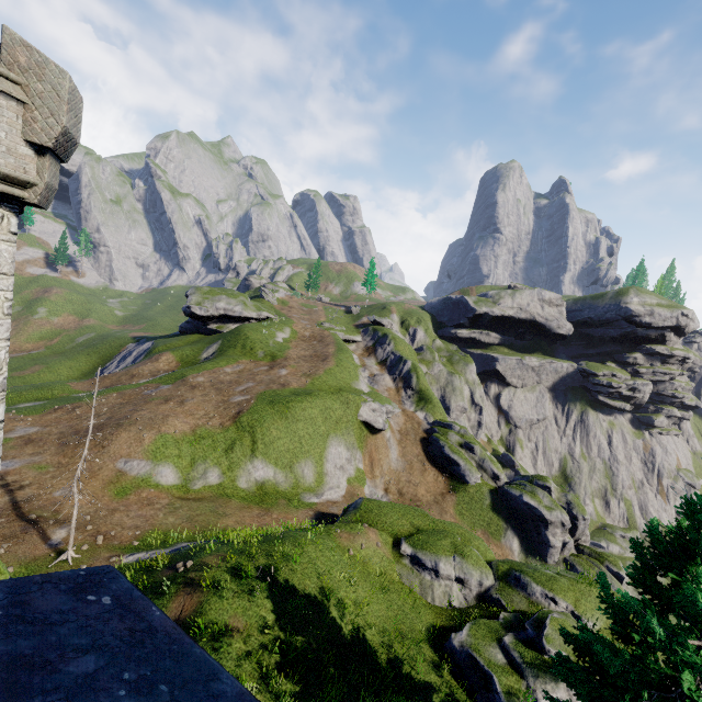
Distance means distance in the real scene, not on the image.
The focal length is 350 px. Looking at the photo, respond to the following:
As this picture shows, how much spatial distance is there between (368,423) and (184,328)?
1526 inches

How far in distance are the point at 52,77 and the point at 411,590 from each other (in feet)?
78.7

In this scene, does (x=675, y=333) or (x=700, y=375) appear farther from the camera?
(x=700, y=375)

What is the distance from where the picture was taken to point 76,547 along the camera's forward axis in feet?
55.5

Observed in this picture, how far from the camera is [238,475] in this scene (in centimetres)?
2661

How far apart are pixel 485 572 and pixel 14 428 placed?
110 feet

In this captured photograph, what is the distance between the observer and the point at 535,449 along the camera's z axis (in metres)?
62.1

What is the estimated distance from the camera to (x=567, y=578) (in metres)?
19.2

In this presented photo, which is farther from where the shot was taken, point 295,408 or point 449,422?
point 449,422

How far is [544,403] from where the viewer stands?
6444 cm

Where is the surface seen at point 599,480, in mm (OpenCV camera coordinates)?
(42690, 22334, 60312)

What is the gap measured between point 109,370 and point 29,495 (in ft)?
123

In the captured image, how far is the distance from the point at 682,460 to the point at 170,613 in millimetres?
86284

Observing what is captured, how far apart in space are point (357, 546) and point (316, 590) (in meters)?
4.84

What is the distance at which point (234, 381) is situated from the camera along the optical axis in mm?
35625

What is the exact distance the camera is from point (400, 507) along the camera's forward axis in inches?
926

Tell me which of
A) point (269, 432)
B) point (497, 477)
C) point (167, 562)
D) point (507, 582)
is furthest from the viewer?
point (497, 477)

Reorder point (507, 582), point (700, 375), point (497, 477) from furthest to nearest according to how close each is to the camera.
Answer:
point (700, 375) → point (497, 477) → point (507, 582)

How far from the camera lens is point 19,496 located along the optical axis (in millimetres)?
19312

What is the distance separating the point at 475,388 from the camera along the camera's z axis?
57906mm

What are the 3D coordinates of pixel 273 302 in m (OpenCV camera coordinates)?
(-14.50, -9.15, 65.81)

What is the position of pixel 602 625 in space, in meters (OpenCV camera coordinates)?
(12.46, 13.60, 17.38)

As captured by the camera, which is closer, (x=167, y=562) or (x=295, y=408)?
(x=167, y=562)
